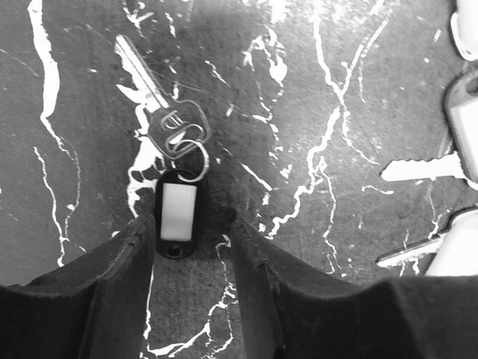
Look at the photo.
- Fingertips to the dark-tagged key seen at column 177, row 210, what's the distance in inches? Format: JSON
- {"answer_in": 0.3}
